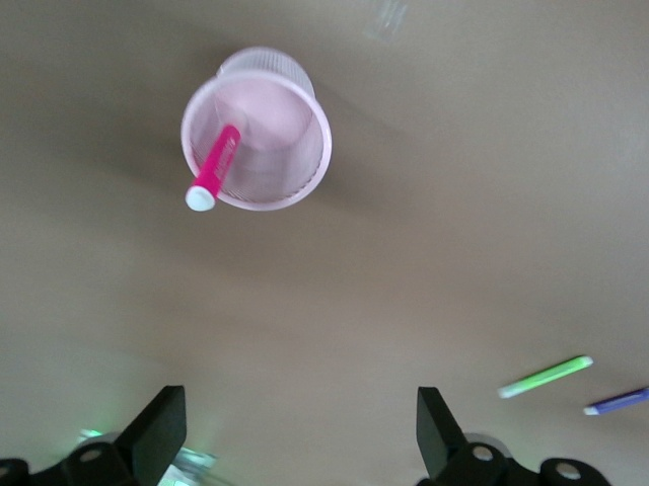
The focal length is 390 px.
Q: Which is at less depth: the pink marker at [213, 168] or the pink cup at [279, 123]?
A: pink marker
